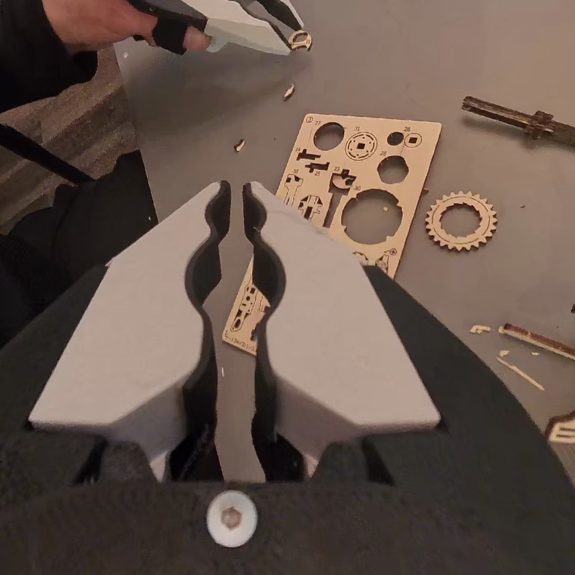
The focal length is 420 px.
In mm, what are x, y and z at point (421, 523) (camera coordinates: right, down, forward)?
(15, 27, 56)

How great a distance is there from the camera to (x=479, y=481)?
0.07 meters

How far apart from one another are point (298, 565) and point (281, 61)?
340mm

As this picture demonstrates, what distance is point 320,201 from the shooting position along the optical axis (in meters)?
0.27

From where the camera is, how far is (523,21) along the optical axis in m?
0.26

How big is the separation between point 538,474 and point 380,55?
29.0 cm

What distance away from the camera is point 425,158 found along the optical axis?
24.9 centimetres

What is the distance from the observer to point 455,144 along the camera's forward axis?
0.832 ft

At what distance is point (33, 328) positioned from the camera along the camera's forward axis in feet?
0.25

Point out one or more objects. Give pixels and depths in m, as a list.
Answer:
- wooden gear (434, 222): 0.244 m
- punched wooden parts sheet (423, 158): 0.249 m
- dark shaft (563, 131): 0.225 m

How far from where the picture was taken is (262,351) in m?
0.08

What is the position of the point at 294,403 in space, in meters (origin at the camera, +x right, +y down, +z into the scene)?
(0.000, 0.018, 0.073)

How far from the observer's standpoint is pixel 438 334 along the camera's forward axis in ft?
0.28

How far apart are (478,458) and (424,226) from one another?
0.652ft
